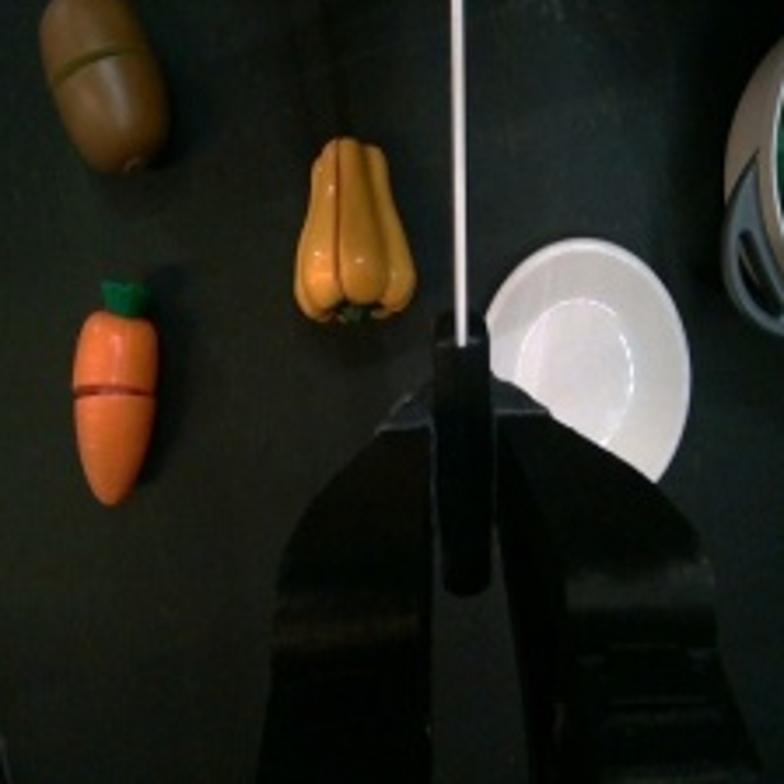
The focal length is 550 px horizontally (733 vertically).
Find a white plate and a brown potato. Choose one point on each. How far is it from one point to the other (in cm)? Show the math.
White plate: pixel (586, 327), depth ≈ 26.0 cm
Brown potato: pixel (103, 71), depth ≈ 22.6 cm
Offset in the image plane ≈ 22.4 cm
Depth offset = 26.0 - 22.6 = 3.4 cm
Total distance = sqrt(offset in the image plane^2 + depth offset^2) = sqrt(22.4^2 + 3.4^2) = 22.7 cm
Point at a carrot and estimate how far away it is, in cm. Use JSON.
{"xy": [113, 369], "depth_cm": 23.7}
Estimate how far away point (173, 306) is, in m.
0.265
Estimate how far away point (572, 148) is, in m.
0.259
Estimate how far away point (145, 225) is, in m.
0.265
